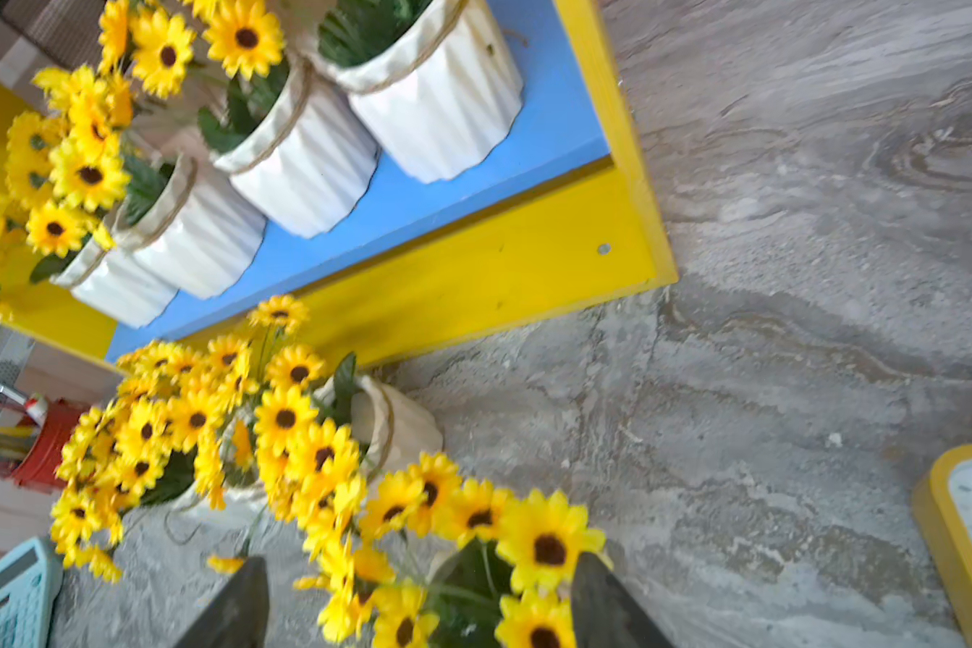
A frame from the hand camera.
Depth estimate for the blue board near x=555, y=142, please.
26.6 cm

Robot self-check: advance 40 cm in gripper direction; still short of the sunflower pot near x=299, y=166? (Y/N)
N

How much do the fingers need to go left or right to get in line with the blue board?
7.0 cm right

In the gripper's own coordinates, how far up or down is the sunflower pot near x=299, y=166 from its approach axis?
2.3 cm up

